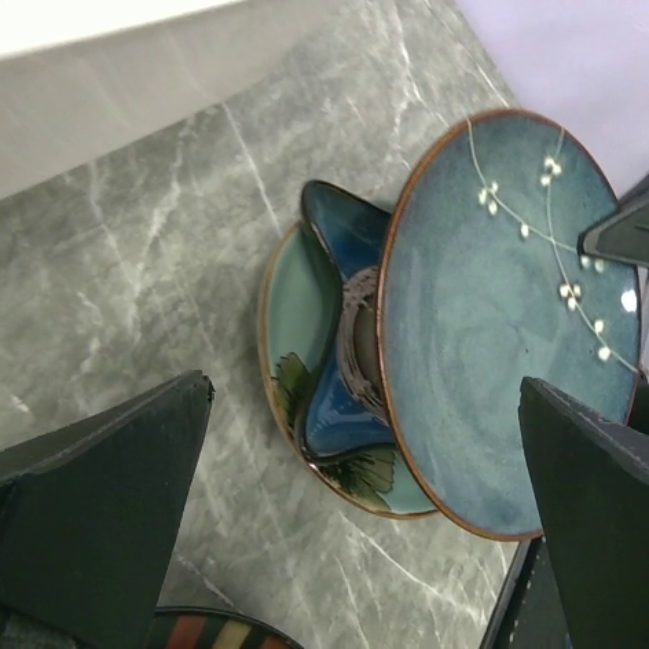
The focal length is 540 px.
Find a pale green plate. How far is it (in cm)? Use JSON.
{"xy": [299, 304], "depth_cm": 29.2}
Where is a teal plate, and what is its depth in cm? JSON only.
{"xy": [491, 301], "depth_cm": 27.2}
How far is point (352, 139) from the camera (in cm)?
43.1
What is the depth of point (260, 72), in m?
0.33
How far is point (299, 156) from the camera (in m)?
0.39
